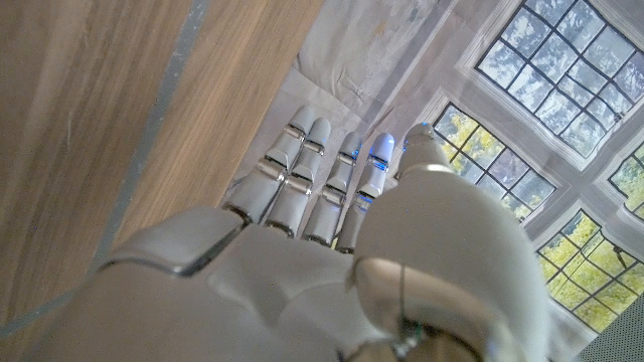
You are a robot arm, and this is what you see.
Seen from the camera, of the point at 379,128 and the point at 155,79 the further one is the point at 379,128.
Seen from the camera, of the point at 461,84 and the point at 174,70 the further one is the point at 461,84.
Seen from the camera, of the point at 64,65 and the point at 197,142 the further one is the point at 197,142.
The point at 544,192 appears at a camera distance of 442 mm.
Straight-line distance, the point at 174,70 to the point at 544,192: 629 mm.
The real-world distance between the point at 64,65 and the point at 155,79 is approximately 66 mm.
